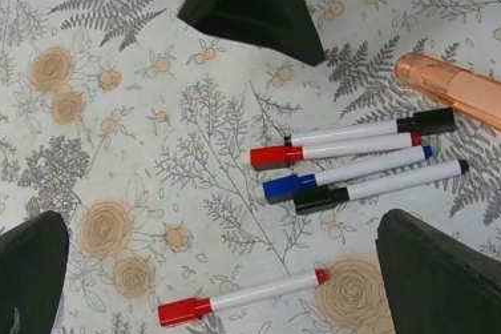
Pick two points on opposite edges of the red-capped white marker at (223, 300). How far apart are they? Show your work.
Actual size ~ 10.6 cm
Endpoints: (158, 317), (327, 275)
Size in the image = sqrt((327 - 158)**2 + (317 - 275)**2) = 174 px
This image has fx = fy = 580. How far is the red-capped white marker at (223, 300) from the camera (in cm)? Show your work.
Depth = focal length * actual size / size in the image = 580 * 10.6 / 174 = 35.3 cm
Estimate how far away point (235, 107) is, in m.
0.402
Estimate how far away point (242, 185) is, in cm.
38.1
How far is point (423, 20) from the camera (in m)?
0.383
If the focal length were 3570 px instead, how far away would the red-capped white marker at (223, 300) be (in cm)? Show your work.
Depth = focal length * actual size / size in the image = 3570 * 10.6 / 174 = 217.5 cm
